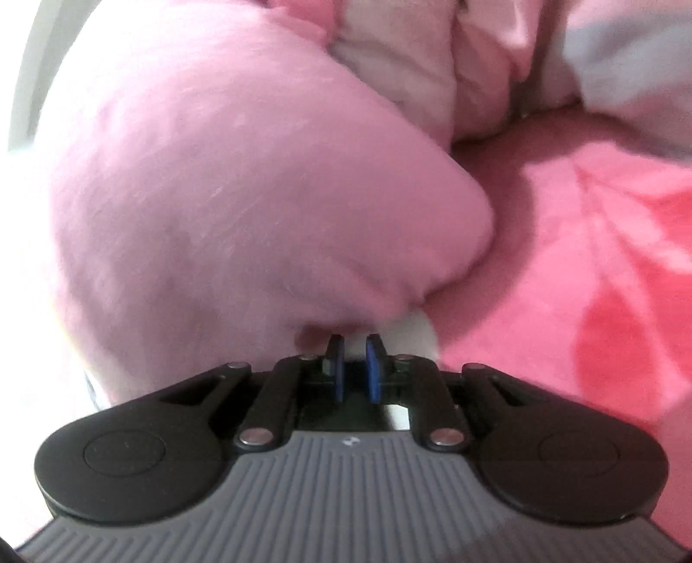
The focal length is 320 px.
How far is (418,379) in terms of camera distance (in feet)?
0.273

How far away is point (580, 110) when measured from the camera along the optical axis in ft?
0.411

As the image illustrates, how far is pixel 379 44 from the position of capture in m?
0.118

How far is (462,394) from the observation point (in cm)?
8.0

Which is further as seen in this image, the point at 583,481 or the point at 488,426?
the point at 488,426

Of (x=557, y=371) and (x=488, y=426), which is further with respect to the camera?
(x=557, y=371)

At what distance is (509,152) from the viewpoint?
0.161 metres

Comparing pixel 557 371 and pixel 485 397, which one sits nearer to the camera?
pixel 485 397

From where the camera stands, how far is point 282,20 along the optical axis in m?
0.110

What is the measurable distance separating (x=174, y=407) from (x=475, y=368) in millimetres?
82

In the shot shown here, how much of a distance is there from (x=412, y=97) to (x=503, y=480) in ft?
0.499

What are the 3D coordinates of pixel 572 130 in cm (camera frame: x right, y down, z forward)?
(11.5, -7.6, 12.7)

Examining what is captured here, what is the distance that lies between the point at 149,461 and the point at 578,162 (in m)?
0.187

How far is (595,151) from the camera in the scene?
4.41 inches

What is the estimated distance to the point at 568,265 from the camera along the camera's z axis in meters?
0.110

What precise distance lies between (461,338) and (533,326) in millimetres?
37

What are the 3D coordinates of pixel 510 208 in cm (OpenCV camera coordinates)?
(8.1, -3.4, 14.8)
